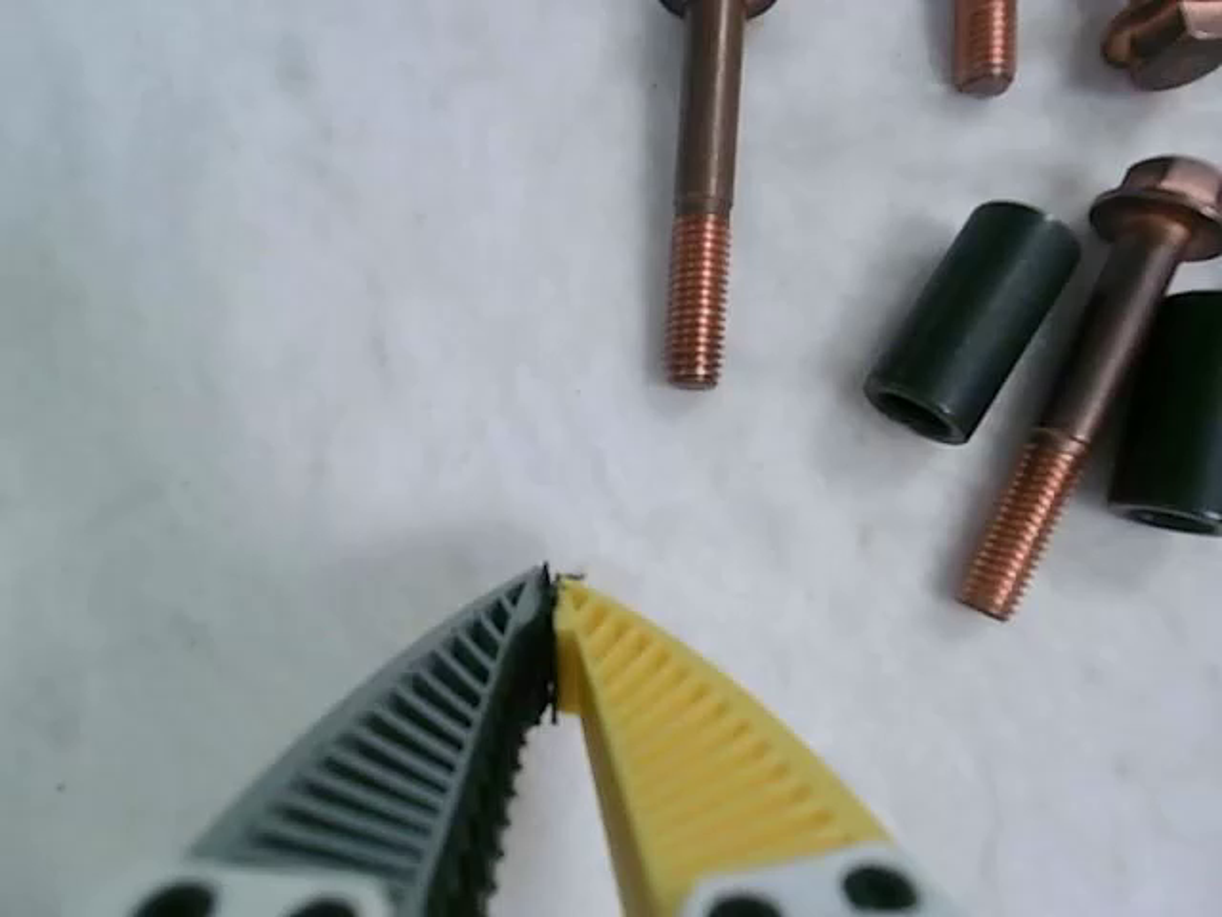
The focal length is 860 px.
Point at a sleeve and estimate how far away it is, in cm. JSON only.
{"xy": [972, 321], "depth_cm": 13.0}
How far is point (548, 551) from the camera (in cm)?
14.3
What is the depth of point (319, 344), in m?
0.149
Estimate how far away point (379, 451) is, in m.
0.146
